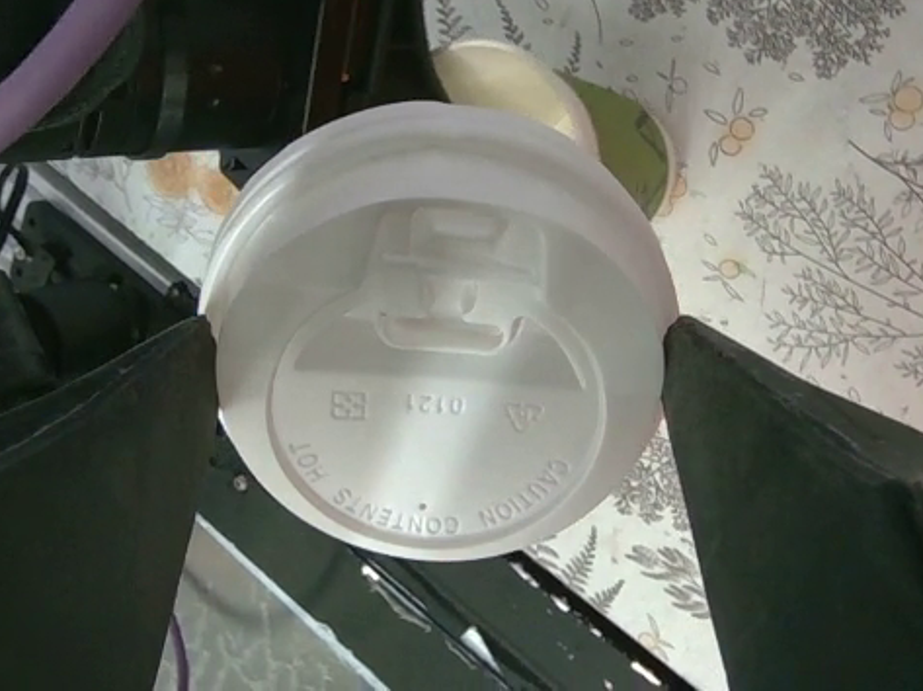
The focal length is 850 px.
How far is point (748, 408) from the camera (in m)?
0.106
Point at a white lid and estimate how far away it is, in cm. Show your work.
Location: (438, 305)
Endpoints: (204, 294), (663, 368)
Span in the image = sqrt((663 - 204)^2 + (368 - 294)^2) = 465 px
Actual span ≈ 7.8 cm
Distance from the camera = focal length * actual span / span in the image = 850 * 7.8 / 465 = 14.3 cm
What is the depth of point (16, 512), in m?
0.080
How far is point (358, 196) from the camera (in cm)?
13.1
